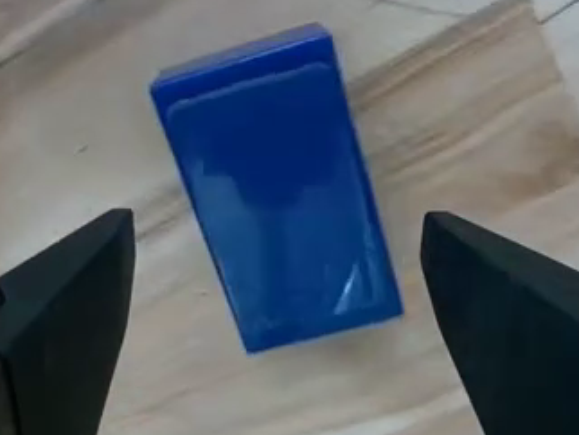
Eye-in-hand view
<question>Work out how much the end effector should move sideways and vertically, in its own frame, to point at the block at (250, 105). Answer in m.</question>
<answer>0.005 metres left, 0.025 metres up.</answer>
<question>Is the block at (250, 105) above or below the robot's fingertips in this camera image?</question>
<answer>Above.</answer>
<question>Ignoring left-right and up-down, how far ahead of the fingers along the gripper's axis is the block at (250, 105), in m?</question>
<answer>Approx. 0.007 metres.</answer>
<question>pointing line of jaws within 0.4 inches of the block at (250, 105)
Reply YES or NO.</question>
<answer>NO.</answer>
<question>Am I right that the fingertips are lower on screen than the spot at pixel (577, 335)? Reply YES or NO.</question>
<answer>NO.</answer>
